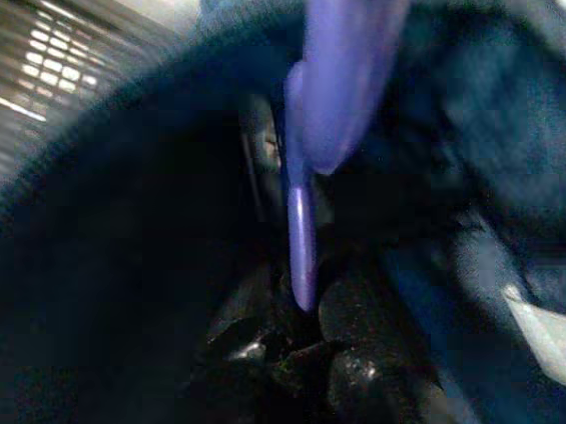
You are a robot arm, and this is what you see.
What's the depth of pixel 382,324 in this frame? No need to be exact. Tell me briefly.
Answer:
Estimated at 62 millimetres.
What's the depth of pixel 249,281 in this frame? No need to be exact. Tell me briefly.
Answer:
Estimated at 71 millimetres.
What's the depth of pixel 361,337 in this frame? No need to be exact. Tell me briefly.
Answer:
Estimated at 60 millimetres.
What's the depth of pixel 259,352 in this frame? No need to be exact. Tell me briefly.
Answer:
Estimated at 60 millimetres.
